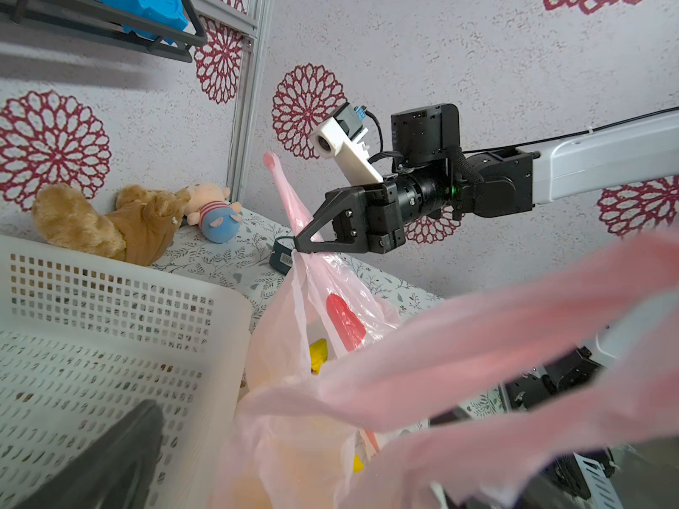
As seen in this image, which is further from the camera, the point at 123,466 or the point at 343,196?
the point at 343,196

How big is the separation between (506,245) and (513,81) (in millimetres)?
316

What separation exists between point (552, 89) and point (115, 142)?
2.573ft

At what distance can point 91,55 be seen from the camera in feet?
1.173

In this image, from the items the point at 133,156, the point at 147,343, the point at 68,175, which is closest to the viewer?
the point at 147,343

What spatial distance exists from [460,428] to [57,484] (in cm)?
10.0

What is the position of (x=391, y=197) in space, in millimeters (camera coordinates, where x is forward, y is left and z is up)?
(289, -48, 53)

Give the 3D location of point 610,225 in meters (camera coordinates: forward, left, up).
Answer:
(0.635, -0.526, 0.054)

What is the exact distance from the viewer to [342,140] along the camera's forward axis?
285 mm

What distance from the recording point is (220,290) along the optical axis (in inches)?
13.43

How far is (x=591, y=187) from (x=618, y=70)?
0.364 meters

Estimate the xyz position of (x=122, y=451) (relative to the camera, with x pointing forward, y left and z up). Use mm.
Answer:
(66, 56, -47)

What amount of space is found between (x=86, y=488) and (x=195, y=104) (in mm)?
680

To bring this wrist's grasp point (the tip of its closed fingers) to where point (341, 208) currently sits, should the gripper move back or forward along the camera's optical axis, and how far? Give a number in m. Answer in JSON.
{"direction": "forward", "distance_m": 0.197}

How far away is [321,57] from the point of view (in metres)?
0.660

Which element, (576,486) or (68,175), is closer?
(68,175)

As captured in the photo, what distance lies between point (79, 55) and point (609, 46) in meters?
0.824

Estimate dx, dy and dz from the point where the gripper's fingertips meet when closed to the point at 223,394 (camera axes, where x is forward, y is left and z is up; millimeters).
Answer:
(148, 91, -67)

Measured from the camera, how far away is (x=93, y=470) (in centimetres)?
5.9

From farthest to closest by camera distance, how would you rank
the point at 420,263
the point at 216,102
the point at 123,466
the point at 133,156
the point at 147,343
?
the point at 420,263 > the point at 216,102 > the point at 133,156 > the point at 147,343 > the point at 123,466

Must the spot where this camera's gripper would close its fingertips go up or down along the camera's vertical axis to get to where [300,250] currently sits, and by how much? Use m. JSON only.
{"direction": "up", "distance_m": 0.053}

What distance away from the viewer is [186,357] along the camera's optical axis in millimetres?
355

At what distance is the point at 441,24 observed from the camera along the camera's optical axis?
580 mm

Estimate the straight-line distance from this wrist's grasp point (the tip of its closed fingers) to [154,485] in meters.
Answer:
0.272

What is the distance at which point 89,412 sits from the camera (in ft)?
0.896

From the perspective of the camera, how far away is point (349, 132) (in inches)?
11.40

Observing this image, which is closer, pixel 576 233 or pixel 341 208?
pixel 341 208
